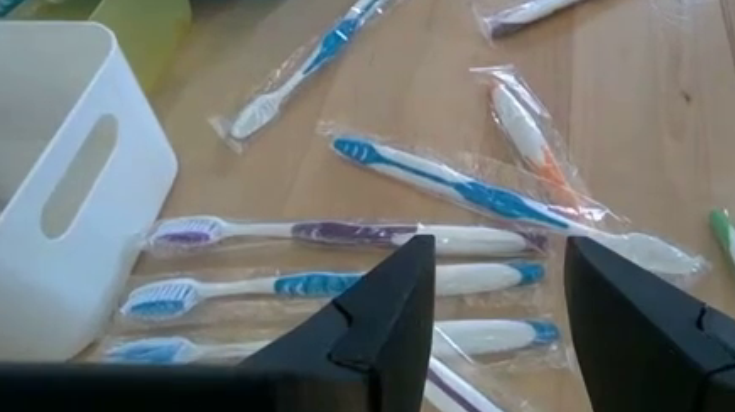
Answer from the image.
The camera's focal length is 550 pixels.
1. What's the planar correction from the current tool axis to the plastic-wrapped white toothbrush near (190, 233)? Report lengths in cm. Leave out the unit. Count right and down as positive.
[-13.3, 6.4]
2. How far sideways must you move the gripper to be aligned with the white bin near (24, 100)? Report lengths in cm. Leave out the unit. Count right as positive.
-23.0
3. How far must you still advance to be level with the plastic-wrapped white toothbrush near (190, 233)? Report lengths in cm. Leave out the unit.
13.6
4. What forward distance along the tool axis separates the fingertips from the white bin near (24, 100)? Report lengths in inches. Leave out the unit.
7.0
